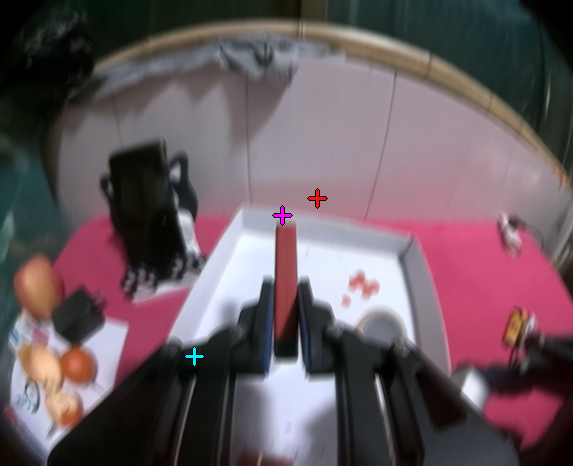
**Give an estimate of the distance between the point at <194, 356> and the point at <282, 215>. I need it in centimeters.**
23.7

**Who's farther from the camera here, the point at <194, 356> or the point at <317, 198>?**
point at <317, 198>

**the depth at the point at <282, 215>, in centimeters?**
28.9

